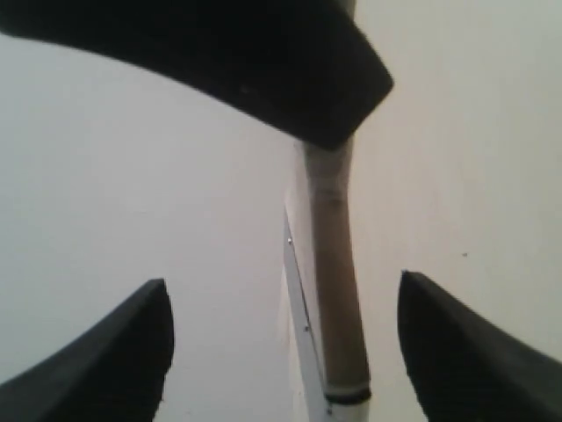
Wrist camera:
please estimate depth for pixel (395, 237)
32.1cm
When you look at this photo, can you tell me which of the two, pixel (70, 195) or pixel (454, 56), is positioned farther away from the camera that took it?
pixel (70, 195)
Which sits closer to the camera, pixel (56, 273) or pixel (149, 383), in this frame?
pixel (149, 383)
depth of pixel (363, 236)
36.2cm
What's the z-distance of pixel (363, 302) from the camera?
34.7cm
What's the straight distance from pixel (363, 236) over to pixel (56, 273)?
24.4cm
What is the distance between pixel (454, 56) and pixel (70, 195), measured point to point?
31.5cm
